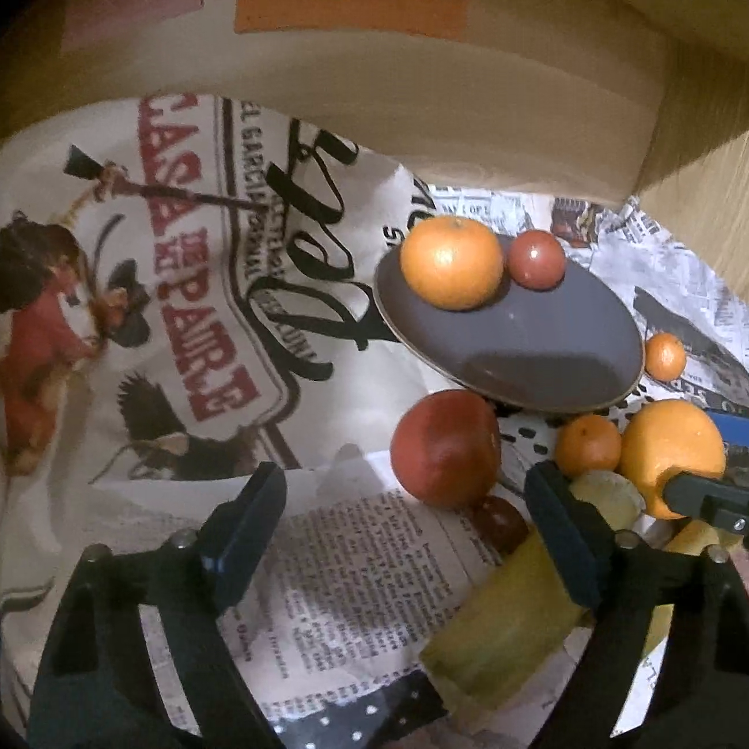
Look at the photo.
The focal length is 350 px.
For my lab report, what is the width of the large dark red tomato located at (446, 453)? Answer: 43 millimetres
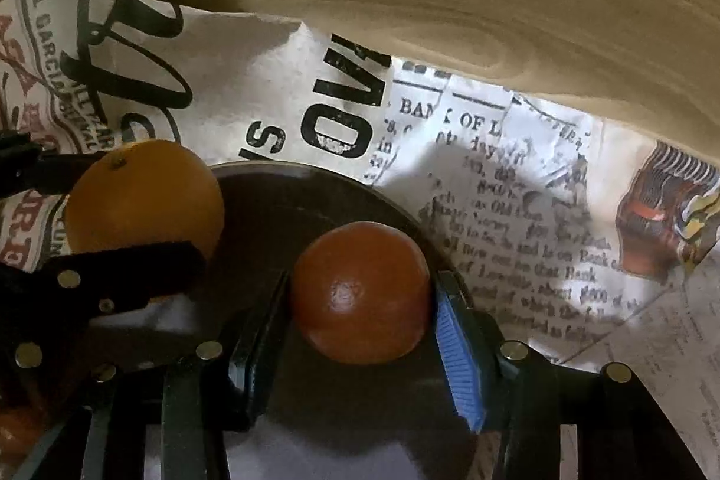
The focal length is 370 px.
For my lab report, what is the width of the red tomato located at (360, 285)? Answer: 43 millimetres
